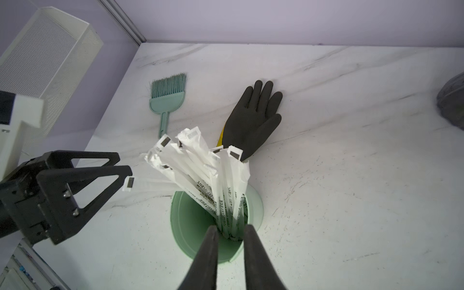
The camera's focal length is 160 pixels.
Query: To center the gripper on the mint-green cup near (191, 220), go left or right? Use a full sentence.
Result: From the hand's current position, the mint-green cup near (191, 220) is to the left.
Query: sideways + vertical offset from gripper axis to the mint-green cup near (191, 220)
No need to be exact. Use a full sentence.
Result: It's 2 inches to the left and 4 inches down in the gripper's frame.
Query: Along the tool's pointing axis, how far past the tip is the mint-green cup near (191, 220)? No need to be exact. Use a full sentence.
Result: Moving straight along its axis, the tool tip reaches the level of the mint-green cup near (191, 220) after 4 inches.
